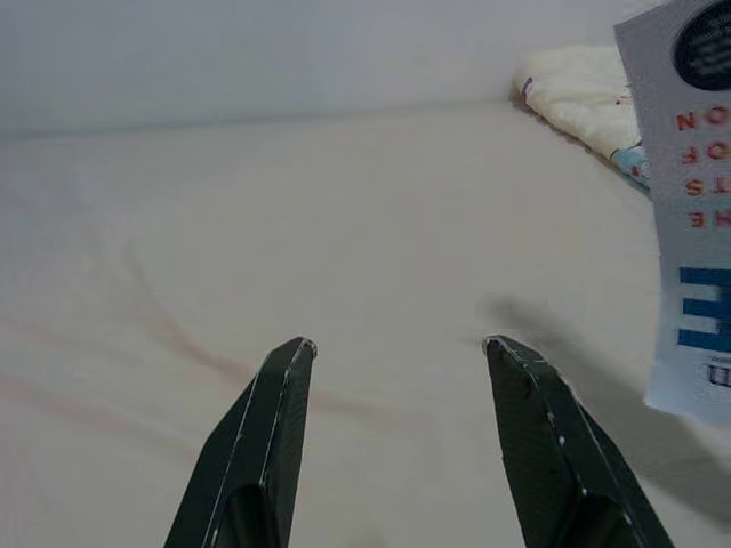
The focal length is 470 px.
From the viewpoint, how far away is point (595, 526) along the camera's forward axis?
0.067m

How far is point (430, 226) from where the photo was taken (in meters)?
0.501

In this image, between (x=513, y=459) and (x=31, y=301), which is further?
(x=31, y=301)

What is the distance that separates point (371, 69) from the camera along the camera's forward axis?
2.753 feet

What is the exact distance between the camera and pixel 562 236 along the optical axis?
18.51 inches

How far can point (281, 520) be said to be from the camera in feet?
0.241

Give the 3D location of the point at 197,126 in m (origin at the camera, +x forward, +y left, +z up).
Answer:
(0.842, 0.306, 0.268)

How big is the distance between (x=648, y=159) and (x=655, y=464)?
0.169m

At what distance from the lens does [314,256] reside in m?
0.456

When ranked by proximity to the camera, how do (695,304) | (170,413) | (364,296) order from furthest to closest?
(364,296)
(170,413)
(695,304)

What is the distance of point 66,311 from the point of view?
398 mm

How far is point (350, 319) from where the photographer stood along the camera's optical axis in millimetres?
374

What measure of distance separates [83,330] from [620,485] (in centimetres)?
40.8

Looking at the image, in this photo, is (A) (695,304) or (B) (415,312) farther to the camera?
(B) (415,312)

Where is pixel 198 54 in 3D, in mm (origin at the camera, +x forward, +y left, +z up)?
(805, 291, 381)

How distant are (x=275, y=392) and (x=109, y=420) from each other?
278 mm

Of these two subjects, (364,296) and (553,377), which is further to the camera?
(364,296)

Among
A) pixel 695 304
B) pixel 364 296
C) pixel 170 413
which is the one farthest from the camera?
pixel 364 296

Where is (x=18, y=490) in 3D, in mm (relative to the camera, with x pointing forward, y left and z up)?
(266, 197, -122)

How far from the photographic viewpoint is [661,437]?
27.4 cm

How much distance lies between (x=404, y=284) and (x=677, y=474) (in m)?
0.230

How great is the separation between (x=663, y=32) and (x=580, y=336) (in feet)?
0.681
